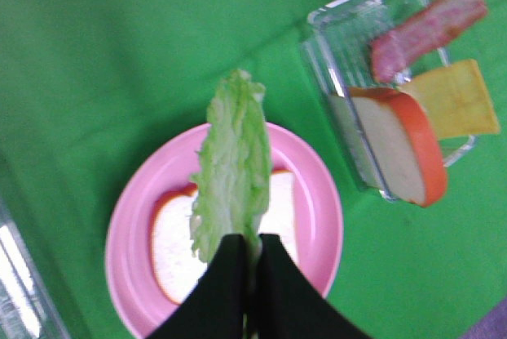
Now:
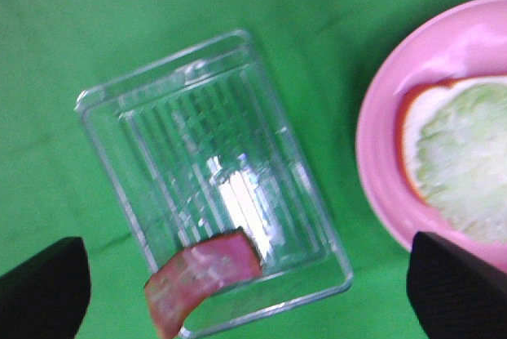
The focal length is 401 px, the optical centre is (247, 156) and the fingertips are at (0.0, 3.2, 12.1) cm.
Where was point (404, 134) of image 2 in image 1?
[154, 241]
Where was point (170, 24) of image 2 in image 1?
out of view
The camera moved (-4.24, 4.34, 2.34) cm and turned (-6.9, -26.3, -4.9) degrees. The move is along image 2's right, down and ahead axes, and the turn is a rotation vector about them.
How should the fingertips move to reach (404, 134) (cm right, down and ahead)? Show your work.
Match in image 1: (154, 241)
Lens distortion: small
Without the rotation = (154, 241) rotated by (6.9, 26.3, 4.9) degrees = (337, 191)
Disparity in x = 337 - 404 = -67 px
Pixels from centre = 337 - 247 = 90 px
Depth = (focal length × move right - pixels from centre × move ahead) / disparity = (401 × (-4.24) - 90 × 2.34) / (-67) = (-1700.24 - 210.6) / (-67) = -1910.84 / (-67) = 28.5 cm
Right of the camera = (x - centre x) × depth / focal length = (404 - 247) × 28.5 / 401 = 11.2 cm
Down from the camera = (y - centre y) × depth / focal length = (134 - 156) × 28.5 / 401 = -1.6 cm
Offset = (right, down, depth) - fingertips = (11.2, -1.6, 28.5) - (0.0, 3.2, 12.1) = (11.2, -4.8, 16.4) cm
Is that point where the fingertips would close? no
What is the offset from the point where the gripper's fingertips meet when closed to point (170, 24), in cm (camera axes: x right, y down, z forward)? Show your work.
Match in image 1: out of view, so can't triangulate
Estimated depth ≈ 31.9 cm
Right of the camera = (x - centre x) × depth / focal length = (170 - 247) × 31.9 / 401 = -6.1 cm
Down from the camera = (y - centre y) × depth / focal length = (24 - 156) × 31.9 / 401 = -10.5 cm
Offset = (right, down, depth) - fingertips = (-6.1, -10.5, 31.9) - (0.0, 3.2, 12.1) = (-6.1, -13.7, 19.8) cm
Is that point where the fingertips would close? no
